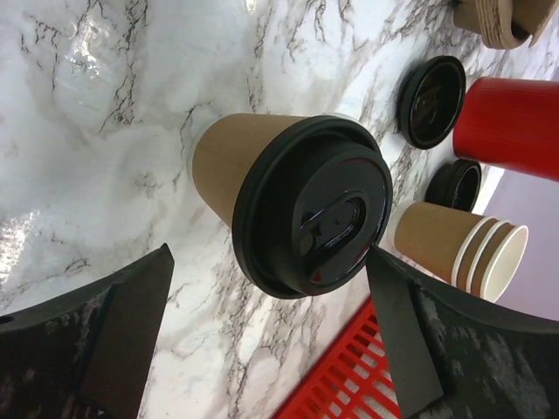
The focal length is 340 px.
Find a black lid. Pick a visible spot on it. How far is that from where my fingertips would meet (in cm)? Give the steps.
Where the fingertips would meet: at (267, 256), depth ≈ 14.9 cm
Black lid: at (315, 198), depth ≈ 13.9 cm
Ahead = object depth - fingertip depth = 13.9 - 14.9 = -1.0 cm
Right of the fingertips ≈ 2.0 cm
Down from the fingertips ≈ -2.5 cm
Straight-line distance = √(ahead² + right² + down²) = √((-1.0)² + 2.0² + (-2.5)²) = 3.4 cm
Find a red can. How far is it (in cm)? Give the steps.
Location: (507, 127)
Edges: (505, 167), (510, 79)
Size in pixels = √((510 - 505)² + (167 - 79)²) = 88 px
Physical size ≈ 10.2 cm
Distance = focal length × physical size / size in pixels = 340 × 10.2 / 88 = 39.4 cm
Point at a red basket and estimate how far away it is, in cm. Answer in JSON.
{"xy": [348, 384], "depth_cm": 37.2}
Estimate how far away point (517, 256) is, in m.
0.364
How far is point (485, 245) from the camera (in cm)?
32.1
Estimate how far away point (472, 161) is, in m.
0.424
